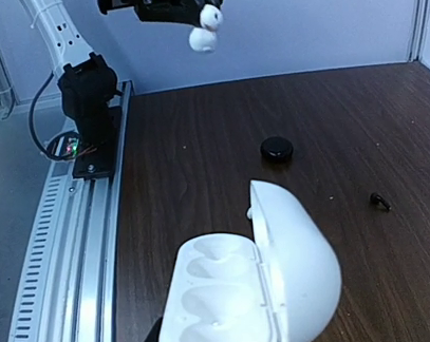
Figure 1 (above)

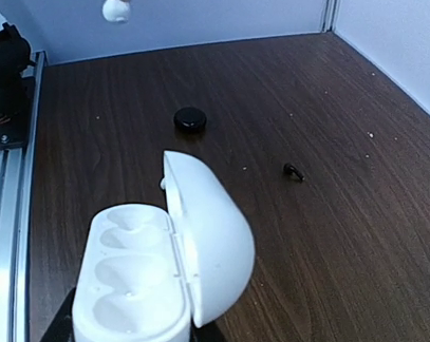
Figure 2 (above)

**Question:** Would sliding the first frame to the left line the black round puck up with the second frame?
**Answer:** yes

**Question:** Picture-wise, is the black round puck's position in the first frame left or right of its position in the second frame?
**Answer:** right

